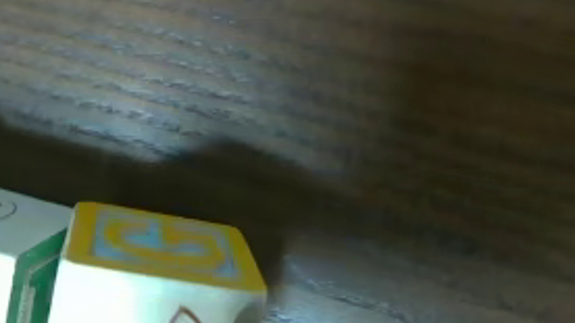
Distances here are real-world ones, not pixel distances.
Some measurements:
From the point at (9,92) to the point at (228,242) it is two inches.
From the point at (490,217) to the point at (132,38) it is three inches.
From the point at (32,228) to the point at (142,126) it is one inch.
The estimated depth of the point at (142,126) from the camera is five inches.
The depth of the point at (9,92) is five inches.
The distance between the lens and the point at (378,261) is five inches.
The camera depth at the point at (132,38) is five inches.
